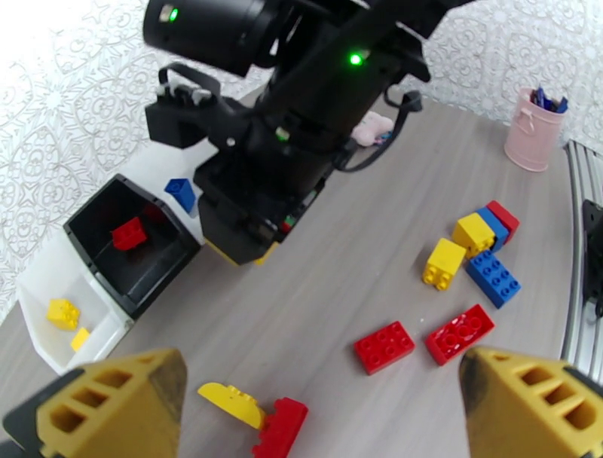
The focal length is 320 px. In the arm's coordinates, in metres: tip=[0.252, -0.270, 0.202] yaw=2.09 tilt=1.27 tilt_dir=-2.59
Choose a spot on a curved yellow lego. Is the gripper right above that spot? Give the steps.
Curved yellow lego: pixel (232, 403)
Spot straight below the gripper: (336, 430)
Offset right in the picture ≈ -0.086 m
Offset up in the picture ≈ 0.018 m
Picture right, in the arm's axes = (cos(yaw), sin(yaw)) = (cos(2.09), sin(2.09)) = (-0.496, 0.868)
Picture up, in the arm's axes = (-sin(yaw), cos(yaw)) = (-0.868, -0.496)
Move = offset right × picture right + offset up × picture up = -0.086 × (-0.496, 0.868) + 0.018 × (-0.868, -0.496) = (0.027, -0.084) m
Target = tip + move = (0.252, -0.270) + (0.027, -0.084) = (0.279, -0.354) m
Distance to move = √(0.027² + (-0.084)²) = 0.088 m
Lined up (within 0.02 m)? 0.088 ≥ 0.02, so no
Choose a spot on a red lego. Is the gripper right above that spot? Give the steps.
Red lego: pixel (281, 430)
Spot straight below the gripper: (336, 430)
Offset right in the picture ≈ -0.043 m
Offset up in the picture ≈ -0.003 m
Picture right, in the arm's axes = (cos(yaw), sin(yaw)) = (cos(2.09), sin(2.09)) = (-0.496, 0.868)
Picture up, in the arm's axes = (-sin(yaw), cos(yaw)) = (-0.868, -0.496)
Move = offset right × picture right + offset up × picture up = -0.043 × (-0.496, 0.868) + (-0.003) × (-0.868, -0.496) = (0.024, -0.036) m
Target = tip + move = (0.252, -0.270) + (0.024, -0.036) = (0.276, -0.306) m
Distance to move = √(0.024² + (-0.036)²) = 0.043 m
Lined up (within 0.02 m)? 0.043 ≥ 0.02, so no
